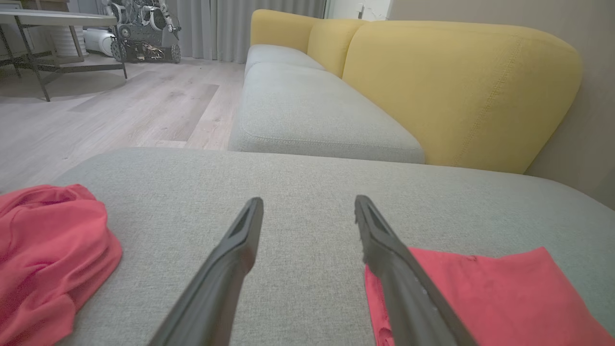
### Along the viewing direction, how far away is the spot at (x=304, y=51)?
Depth: 101.0 in.

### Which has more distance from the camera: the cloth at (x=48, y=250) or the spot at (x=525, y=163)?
The spot at (x=525, y=163).

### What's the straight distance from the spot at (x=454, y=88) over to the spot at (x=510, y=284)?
I get 24.8 in.

